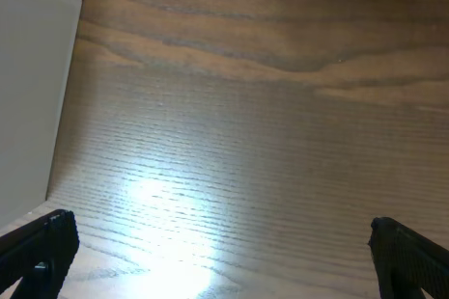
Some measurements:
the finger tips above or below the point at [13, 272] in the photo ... above
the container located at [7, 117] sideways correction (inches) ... left 5.5
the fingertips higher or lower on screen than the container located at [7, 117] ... lower
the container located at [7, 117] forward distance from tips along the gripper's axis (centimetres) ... 11.2
